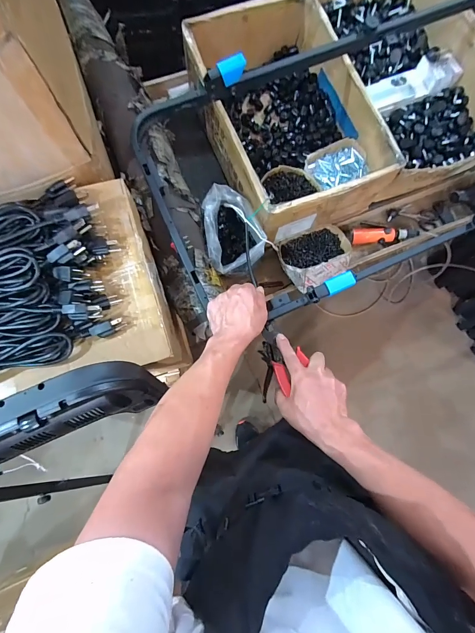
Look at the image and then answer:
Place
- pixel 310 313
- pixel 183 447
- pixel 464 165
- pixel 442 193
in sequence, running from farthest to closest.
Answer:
1. pixel 310 313
2. pixel 442 193
3. pixel 464 165
4. pixel 183 447

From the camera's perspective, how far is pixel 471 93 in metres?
0.853

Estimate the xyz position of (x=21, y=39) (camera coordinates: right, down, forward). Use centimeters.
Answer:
(-25.0, -32.0, 36.4)

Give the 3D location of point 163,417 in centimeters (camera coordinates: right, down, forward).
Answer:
(-9.0, 12.3, 36.4)

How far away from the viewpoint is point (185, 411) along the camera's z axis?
36.4 centimetres

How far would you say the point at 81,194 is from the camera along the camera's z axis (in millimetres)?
518

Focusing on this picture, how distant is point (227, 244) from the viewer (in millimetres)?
737

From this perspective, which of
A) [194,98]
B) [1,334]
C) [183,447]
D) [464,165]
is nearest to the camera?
[183,447]

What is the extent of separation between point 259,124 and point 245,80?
0.229m

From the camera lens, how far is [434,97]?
866 millimetres

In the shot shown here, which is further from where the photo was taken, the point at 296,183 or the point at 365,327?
the point at 365,327

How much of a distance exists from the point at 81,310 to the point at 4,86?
0.291m

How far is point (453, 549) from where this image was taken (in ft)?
1.070

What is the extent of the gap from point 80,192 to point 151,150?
19.4cm

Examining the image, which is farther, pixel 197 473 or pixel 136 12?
pixel 136 12

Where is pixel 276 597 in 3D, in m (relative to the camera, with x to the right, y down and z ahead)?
(0.033, 0.238, 0.250)

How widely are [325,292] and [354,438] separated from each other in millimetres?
246

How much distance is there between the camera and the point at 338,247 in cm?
80.4

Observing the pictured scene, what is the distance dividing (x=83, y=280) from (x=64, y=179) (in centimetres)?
19.9

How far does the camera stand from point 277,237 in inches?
30.66

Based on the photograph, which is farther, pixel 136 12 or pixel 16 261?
pixel 136 12

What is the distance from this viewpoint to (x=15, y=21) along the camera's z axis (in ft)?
1.163

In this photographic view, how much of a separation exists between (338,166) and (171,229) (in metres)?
0.495
